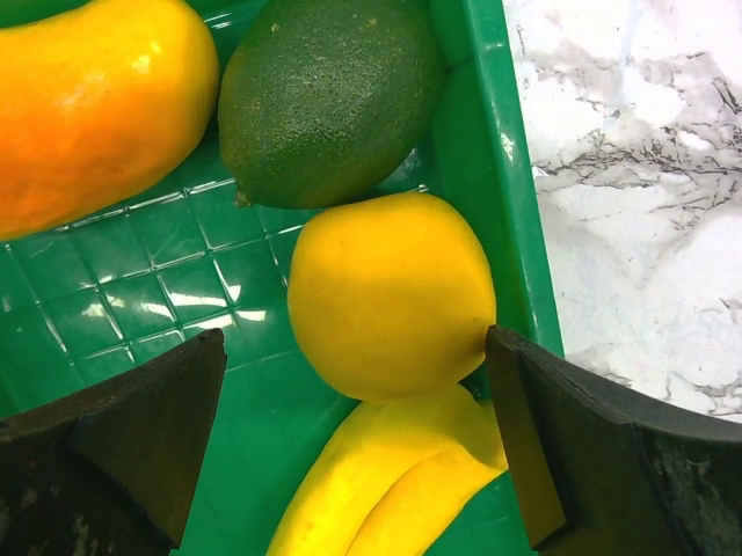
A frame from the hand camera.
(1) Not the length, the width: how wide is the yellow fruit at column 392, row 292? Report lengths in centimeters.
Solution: Around 7.0 centimeters
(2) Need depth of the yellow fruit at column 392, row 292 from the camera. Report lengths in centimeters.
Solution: Around 13.9 centimeters
